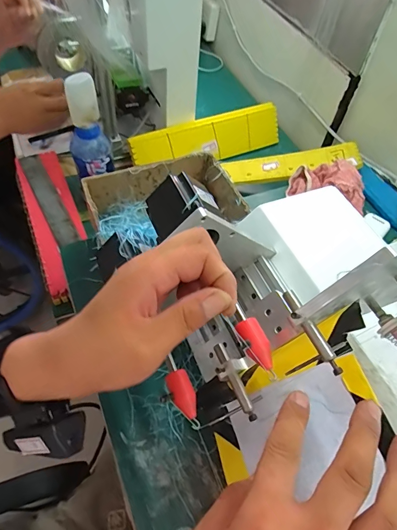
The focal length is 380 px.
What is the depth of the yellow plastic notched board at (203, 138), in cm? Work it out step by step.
Endpoints: (132, 159), (278, 123)
Physical size ~ 32.4 cm
Apparent size = sqrt((278 - 132)**2 + (159 - 123)**2) = 150 px
Depth = focal length * physical size / apparent size = 380 * 32.4 / 150 = 82.1 cm
